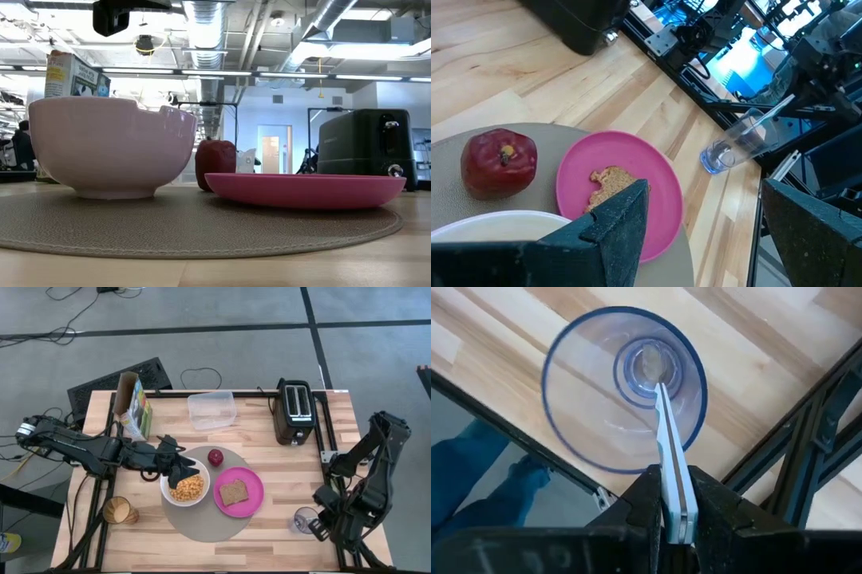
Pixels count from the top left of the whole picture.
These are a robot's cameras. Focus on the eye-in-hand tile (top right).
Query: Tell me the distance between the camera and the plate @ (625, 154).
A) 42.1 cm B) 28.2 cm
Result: A
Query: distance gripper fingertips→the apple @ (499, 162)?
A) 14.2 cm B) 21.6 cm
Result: B
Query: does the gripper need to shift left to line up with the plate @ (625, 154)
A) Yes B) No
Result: A
